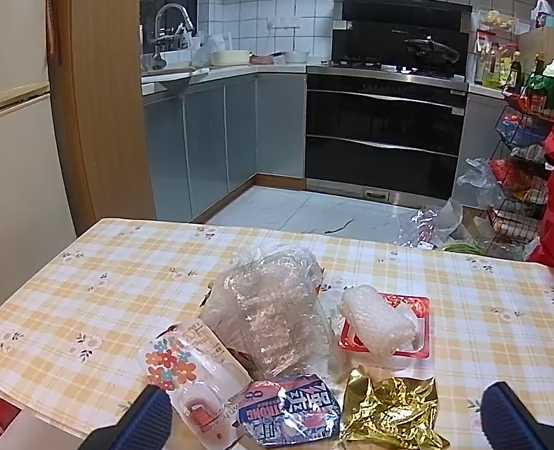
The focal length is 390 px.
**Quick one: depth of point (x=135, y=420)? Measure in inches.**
Around 3.6 inches.

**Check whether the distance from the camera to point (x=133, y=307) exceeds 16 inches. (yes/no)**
Yes.

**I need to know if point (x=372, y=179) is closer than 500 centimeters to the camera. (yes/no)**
Yes.

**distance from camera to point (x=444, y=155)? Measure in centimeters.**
Around 201.0 centimeters.

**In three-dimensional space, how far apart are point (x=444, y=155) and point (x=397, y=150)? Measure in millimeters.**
Around 275 millimeters.

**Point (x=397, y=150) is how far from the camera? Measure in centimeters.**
Around 211.9 centimeters.

